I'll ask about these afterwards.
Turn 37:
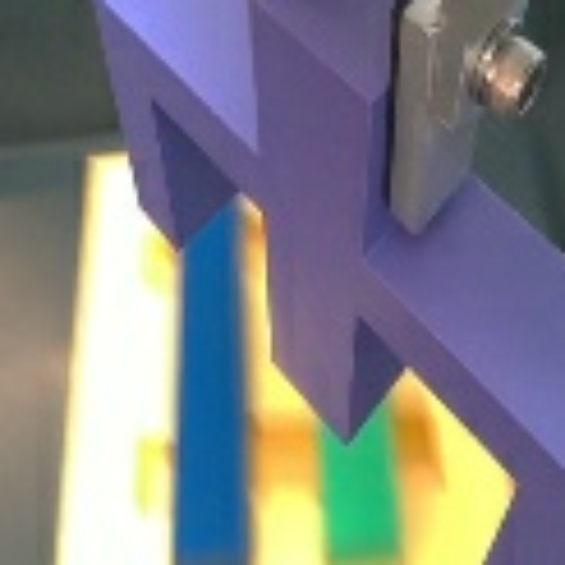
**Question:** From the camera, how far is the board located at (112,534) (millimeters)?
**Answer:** around 368mm

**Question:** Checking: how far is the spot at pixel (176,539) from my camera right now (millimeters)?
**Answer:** around 336mm

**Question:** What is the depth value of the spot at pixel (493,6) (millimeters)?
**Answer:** around 105mm

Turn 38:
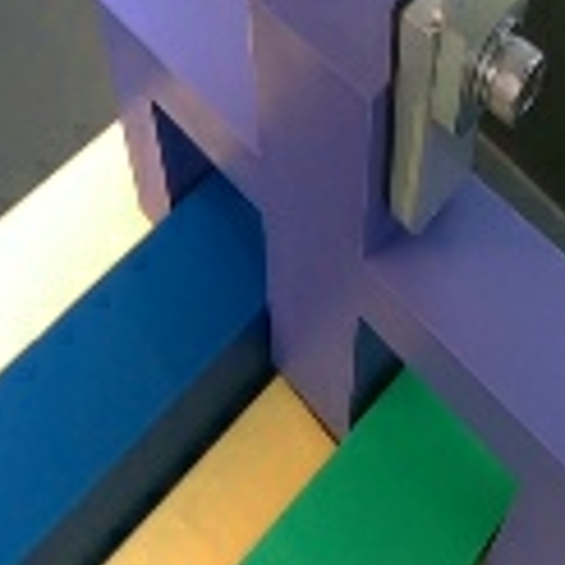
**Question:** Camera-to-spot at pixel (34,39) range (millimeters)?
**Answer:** around 357mm

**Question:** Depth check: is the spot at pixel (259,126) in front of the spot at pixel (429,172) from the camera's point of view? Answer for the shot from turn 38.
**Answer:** no

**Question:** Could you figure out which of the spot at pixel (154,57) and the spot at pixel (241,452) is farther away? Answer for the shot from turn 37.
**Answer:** the spot at pixel (241,452)

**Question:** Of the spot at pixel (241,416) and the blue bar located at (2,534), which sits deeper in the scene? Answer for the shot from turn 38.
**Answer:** the spot at pixel (241,416)

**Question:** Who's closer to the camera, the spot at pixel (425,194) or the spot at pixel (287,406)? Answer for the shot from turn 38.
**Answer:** the spot at pixel (425,194)

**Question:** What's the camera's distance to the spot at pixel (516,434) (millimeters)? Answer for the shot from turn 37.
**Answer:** around 130mm

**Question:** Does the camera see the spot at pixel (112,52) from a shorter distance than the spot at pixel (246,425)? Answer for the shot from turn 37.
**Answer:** yes

